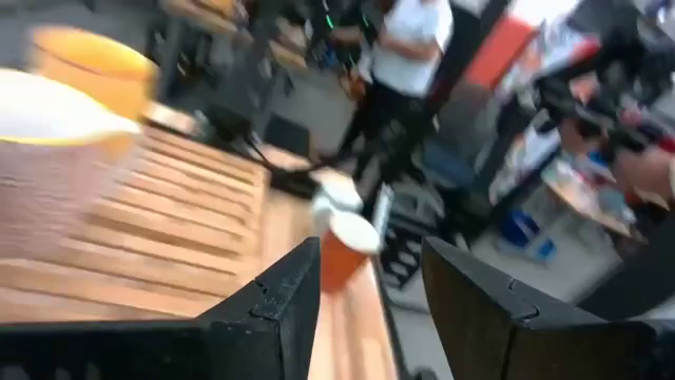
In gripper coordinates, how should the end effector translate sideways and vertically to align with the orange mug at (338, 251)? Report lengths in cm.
left: 1.6, down: 22.0
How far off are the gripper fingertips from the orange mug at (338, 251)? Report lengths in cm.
44.5
